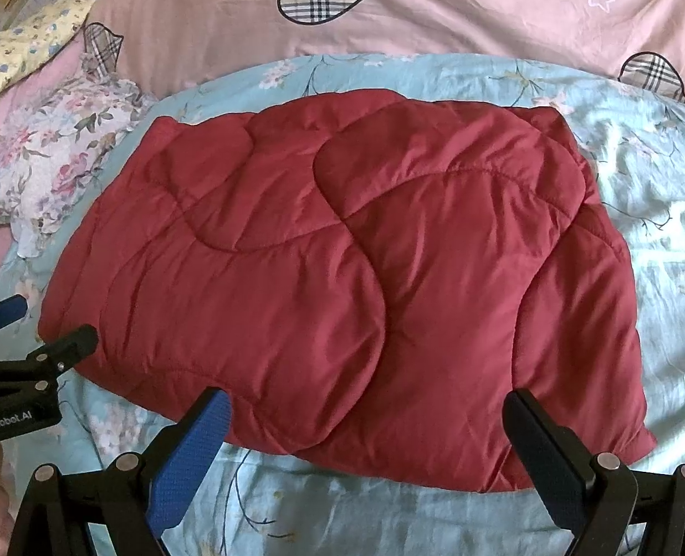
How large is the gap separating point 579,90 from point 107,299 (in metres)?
0.627

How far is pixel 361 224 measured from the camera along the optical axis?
192mm

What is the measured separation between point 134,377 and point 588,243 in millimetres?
298

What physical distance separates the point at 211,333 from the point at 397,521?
0.155 m

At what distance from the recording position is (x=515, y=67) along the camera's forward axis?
0.416 meters

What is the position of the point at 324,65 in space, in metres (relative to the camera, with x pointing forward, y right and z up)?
(0.494, -0.035, 0.357)

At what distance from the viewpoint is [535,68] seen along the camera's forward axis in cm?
40.8

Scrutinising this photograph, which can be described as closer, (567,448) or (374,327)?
(567,448)

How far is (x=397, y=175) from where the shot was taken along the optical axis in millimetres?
201

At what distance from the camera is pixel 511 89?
1.312 ft

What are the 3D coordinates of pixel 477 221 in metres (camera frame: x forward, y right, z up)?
(0.174, 0.073, 0.031)

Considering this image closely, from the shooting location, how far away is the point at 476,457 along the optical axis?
5.12 inches

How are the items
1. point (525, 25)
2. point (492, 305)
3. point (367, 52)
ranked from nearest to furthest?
point (492, 305) → point (525, 25) → point (367, 52)

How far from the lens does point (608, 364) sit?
12.4 centimetres

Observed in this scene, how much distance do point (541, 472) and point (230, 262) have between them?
0.183 meters

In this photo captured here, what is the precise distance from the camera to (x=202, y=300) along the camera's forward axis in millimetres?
187

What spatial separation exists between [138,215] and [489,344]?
27.6cm

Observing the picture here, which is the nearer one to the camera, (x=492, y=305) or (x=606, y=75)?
(x=492, y=305)

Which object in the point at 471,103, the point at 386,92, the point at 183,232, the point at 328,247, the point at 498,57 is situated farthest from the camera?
the point at 498,57

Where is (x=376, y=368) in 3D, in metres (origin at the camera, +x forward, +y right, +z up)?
(0.155, 0.015, -0.042)

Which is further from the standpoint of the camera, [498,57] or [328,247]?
[498,57]

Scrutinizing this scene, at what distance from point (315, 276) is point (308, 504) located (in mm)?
153

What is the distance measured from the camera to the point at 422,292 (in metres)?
0.161
